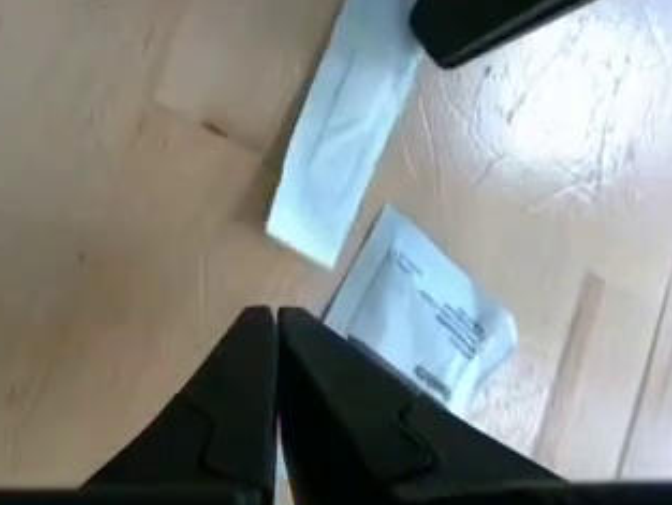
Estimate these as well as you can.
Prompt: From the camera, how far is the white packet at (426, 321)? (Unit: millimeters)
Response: 155

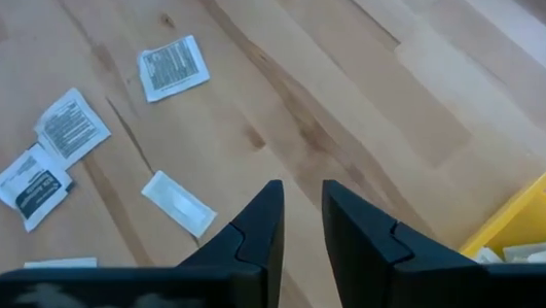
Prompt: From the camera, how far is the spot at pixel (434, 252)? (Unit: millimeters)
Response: 63

